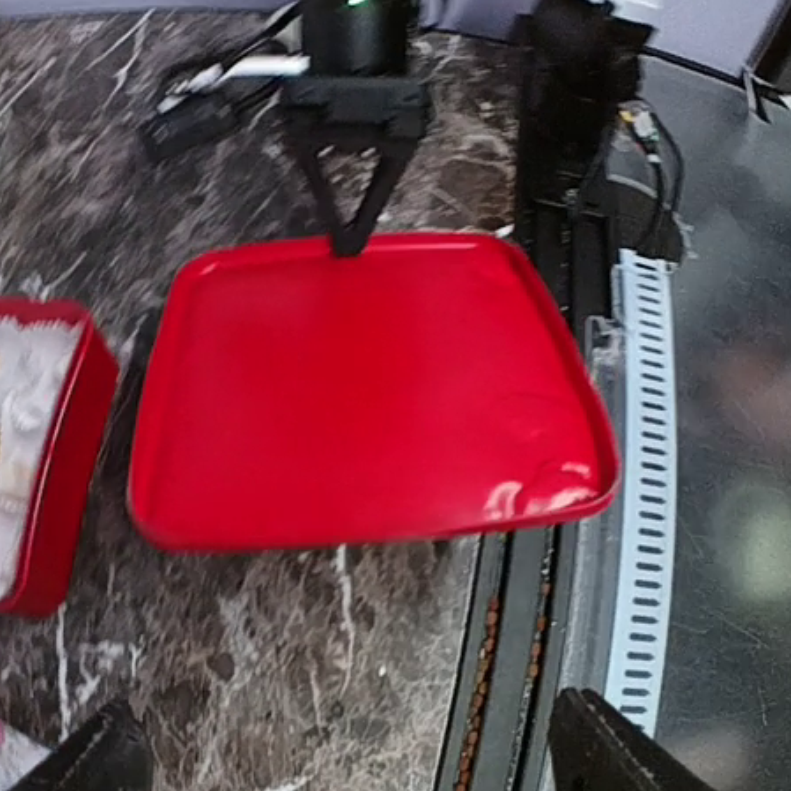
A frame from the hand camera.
- Measuring sideways from the red box at [50, 532], which edge of the frame, right or left, could a ruler reach in the shortest distance?
- left
- For someone facing the lens head-on, which arm, left or right, could reach the red box at [50, 532] without crossing their body?
- right
